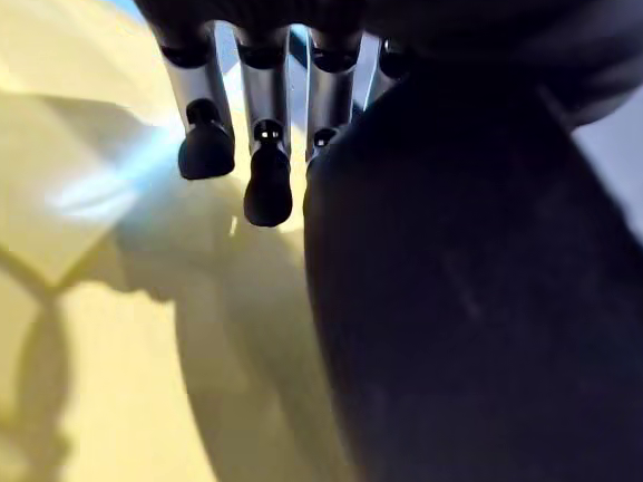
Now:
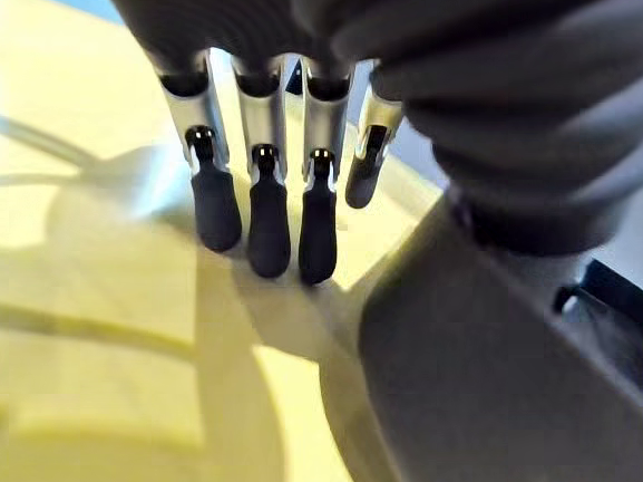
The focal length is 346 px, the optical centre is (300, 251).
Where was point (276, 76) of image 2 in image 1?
on the gripper
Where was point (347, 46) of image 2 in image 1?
on the gripper
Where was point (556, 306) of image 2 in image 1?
on the gripper
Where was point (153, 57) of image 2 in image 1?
on the gripper
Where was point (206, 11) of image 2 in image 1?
on the gripper
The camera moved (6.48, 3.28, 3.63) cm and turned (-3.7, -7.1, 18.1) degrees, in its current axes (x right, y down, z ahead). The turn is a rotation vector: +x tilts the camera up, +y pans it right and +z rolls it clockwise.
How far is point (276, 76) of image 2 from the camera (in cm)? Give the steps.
Match in image 1: it moves with the camera, so can't triangulate
Depth by eye ≈ 8.7 cm
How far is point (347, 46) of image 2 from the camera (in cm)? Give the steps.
Match in image 1: it moves with the camera, so can't triangulate
Depth by eye ≈ 5.0 cm
